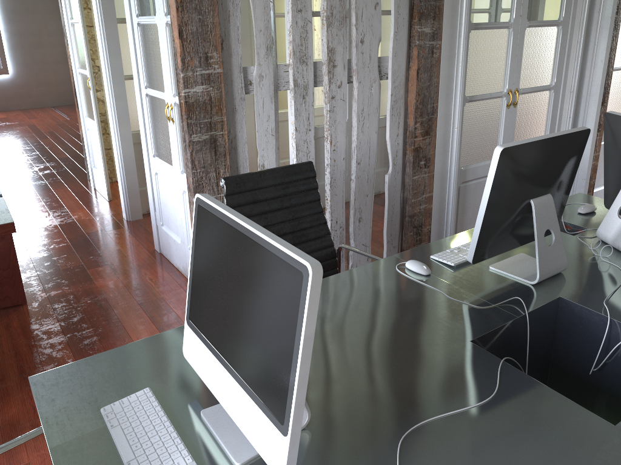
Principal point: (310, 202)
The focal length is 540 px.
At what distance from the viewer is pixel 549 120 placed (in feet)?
12.1

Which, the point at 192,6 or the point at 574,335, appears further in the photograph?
the point at 192,6

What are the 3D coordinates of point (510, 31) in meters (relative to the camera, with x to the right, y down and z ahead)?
(1.21, -1.03, 3.24)

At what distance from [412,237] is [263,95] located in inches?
50.6

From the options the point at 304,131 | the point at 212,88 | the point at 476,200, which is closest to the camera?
the point at 212,88

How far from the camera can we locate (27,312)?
3131 millimetres

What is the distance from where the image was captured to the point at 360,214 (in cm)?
292

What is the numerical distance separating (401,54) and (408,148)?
52cm

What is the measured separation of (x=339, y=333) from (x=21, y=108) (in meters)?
10.8

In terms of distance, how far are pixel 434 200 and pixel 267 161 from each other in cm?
116

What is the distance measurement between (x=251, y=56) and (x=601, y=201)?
331 cm

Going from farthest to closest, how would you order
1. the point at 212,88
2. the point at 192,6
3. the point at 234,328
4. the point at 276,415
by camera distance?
the point at 212,88 > the point at 192,6 > the point at 234,328 > the point at 276,415

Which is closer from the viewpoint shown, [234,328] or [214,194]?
[234,328]

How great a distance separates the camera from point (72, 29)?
4861 mm

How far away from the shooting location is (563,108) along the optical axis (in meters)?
3.72

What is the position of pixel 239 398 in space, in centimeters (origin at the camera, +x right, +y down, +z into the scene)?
(-14, 40, 108)

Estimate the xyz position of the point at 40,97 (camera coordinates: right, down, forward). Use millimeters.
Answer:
(-5334, -2071, 10601)

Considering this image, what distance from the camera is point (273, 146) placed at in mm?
2494

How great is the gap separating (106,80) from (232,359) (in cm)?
358

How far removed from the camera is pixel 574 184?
391cm

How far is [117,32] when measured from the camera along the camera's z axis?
13.4 feet

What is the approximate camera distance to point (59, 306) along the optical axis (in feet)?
10.5
